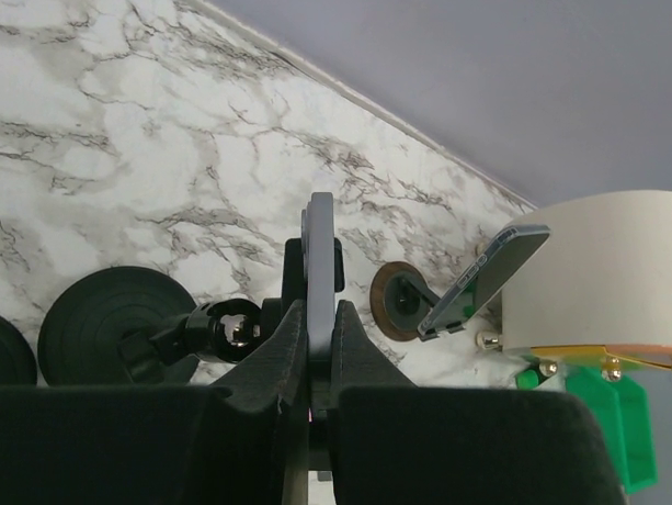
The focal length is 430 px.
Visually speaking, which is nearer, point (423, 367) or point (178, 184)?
point (178, 184)

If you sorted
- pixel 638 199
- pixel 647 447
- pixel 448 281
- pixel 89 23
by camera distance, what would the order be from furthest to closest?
1. pixel 647 447
2. pixel 448 281
3. pixel 638 199
4. pixel 89 23

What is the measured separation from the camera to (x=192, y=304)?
35.3cm

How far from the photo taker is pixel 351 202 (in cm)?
49.0

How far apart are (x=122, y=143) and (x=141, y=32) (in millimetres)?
109

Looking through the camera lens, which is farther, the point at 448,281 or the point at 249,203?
the point at 448,281

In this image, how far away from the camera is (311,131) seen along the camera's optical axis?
47.5 cm

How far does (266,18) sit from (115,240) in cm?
27.7

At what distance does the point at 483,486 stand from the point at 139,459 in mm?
24

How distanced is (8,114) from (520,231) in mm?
400

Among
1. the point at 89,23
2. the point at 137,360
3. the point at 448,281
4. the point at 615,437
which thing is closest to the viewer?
the point at 137,360

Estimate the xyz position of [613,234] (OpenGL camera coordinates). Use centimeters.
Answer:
(29.4, 1.9, -44.5)

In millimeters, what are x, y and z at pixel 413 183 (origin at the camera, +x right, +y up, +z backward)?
(102, 89, -559)

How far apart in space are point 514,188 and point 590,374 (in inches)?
12.57

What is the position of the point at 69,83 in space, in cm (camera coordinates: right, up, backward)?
(-21.0, 13.2, -34.0)

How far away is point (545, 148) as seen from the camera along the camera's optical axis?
1.940 ft

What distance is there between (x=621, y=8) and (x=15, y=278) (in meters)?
0.534

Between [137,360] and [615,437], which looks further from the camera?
[615,437]

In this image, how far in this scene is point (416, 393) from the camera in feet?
0.109

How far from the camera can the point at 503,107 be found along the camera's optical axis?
0.522 metres

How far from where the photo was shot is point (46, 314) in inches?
11.98

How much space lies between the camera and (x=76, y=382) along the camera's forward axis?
0.296 metres

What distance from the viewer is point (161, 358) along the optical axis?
8.26 inches
